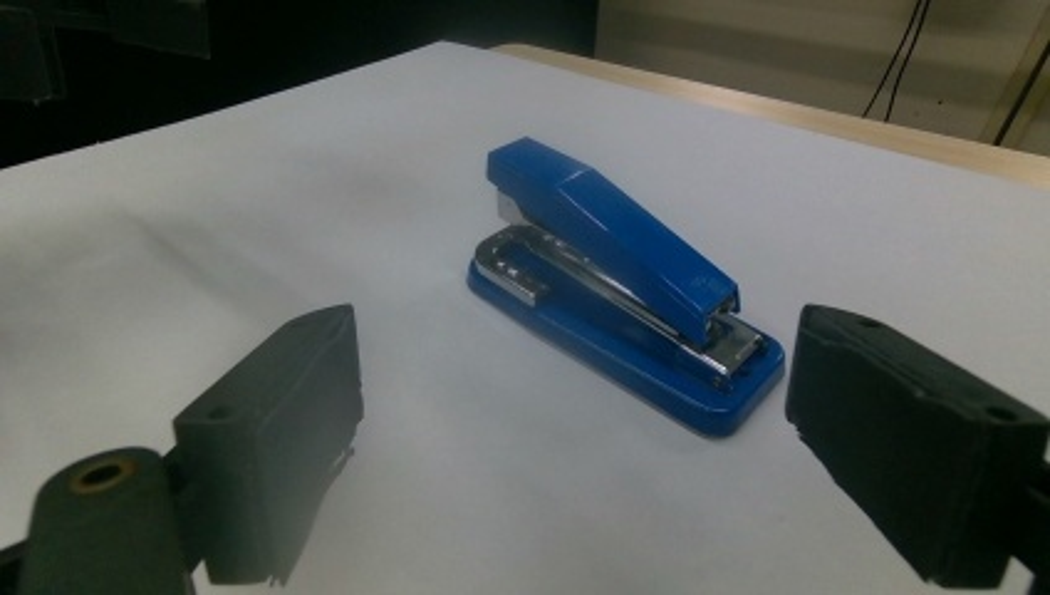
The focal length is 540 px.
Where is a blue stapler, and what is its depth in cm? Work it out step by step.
Position in the image: (588, 271)
Edge pixels: (499, 207), (771, 388)
Size in the image = sqrt((771 - 499)^2 + (388 - 207)^2) = 327 px
Real size: about 13.0 cm
Distance = focal length * real size / size in the image = 540 * 13.0 / 327 = 21.5 cm
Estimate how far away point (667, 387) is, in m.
0.182
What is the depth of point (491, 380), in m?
0.203
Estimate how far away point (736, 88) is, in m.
1.398
